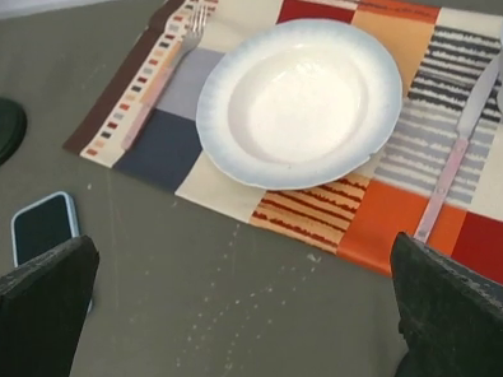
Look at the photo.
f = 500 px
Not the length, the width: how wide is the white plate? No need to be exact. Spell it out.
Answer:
two hundred nine millimetres
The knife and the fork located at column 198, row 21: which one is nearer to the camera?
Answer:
the knife
